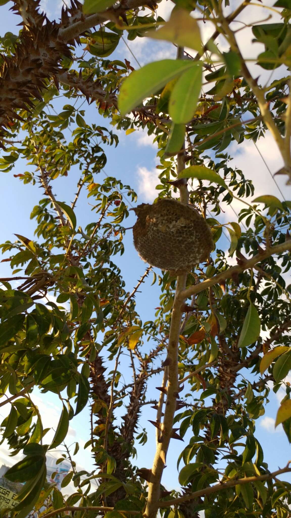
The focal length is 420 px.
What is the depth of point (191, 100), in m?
0.50
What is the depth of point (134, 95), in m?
0.48
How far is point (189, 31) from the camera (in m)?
0.50
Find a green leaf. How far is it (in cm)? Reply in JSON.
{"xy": [149, 81], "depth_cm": 48.0}
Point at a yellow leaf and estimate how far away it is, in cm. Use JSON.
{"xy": [179, 30], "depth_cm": 49.4}
